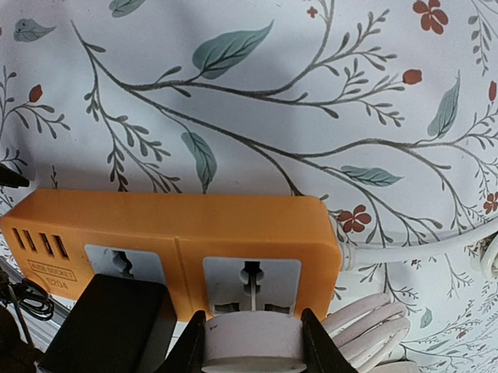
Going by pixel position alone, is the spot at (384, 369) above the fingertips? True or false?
False.
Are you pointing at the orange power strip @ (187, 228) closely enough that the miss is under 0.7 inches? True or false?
false
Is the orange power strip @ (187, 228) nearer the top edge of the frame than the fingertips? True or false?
True.
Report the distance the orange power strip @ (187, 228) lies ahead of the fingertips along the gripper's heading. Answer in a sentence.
Projected onto the approach axis, the distance from the fingertips to the orange power strip @ (187, 228) comes to 12 millimeters.
